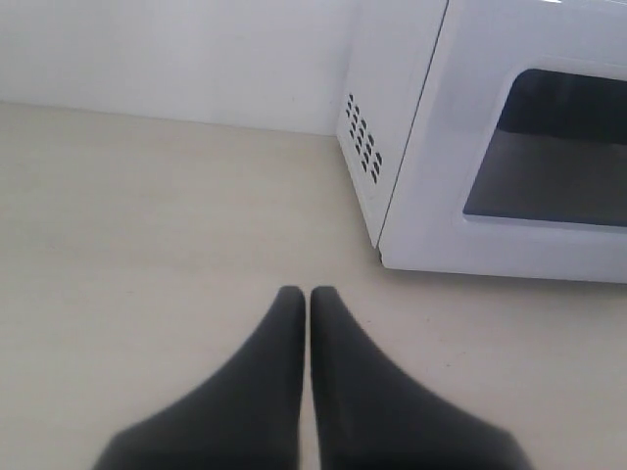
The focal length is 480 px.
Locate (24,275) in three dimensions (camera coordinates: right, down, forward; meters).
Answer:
(-0.222, 0.048, 0.375)

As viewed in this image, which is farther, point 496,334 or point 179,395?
point 496,334

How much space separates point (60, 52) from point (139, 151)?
6.16 inches

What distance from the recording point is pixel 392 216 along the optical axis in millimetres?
408

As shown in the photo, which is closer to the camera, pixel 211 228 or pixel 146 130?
pixel 211 228

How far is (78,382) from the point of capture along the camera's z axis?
30.5cm

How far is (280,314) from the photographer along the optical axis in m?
0.097

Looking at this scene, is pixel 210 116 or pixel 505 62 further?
pixel 210 116

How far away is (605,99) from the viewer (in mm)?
351

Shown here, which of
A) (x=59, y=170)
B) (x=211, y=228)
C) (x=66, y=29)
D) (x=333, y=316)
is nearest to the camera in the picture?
(x=333, y=316)

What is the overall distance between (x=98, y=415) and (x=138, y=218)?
0.689 ft

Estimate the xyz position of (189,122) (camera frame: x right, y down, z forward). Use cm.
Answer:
(-16.8, -12.4, 66.3)

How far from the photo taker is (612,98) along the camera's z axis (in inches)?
13.81

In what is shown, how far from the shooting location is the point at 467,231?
407 millimetres

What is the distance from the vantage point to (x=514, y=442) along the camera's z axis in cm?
31.6

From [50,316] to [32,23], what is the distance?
15.40 inches

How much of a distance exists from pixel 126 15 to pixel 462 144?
428 millimetres

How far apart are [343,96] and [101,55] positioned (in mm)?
303

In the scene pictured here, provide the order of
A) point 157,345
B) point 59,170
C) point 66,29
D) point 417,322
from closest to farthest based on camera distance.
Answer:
point 157,345 → point 417,322 → point 59,170 → point 66,29

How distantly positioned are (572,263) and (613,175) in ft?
0.294

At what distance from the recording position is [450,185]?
381mm

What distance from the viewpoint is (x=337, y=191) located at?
563 mm

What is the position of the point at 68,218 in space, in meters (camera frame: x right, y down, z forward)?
(-0.222, 0.005, 0.444)
